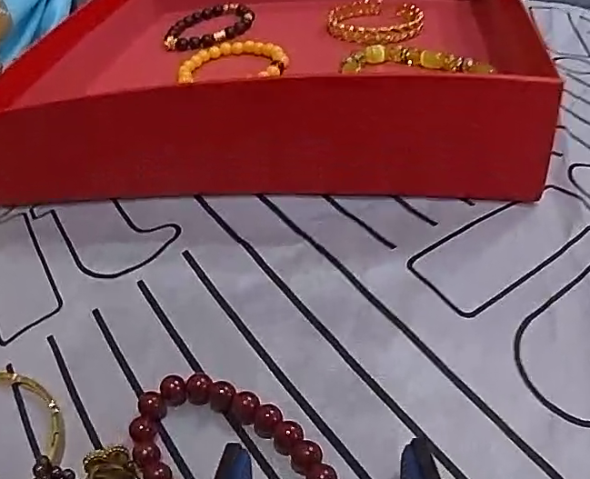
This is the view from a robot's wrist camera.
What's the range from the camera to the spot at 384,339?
0.160 m
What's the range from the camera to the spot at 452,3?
0.360 m
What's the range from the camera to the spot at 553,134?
0.173 m
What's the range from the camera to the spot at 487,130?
0.176 m
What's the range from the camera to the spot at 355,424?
0.142 m
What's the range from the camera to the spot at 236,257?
0.192 m
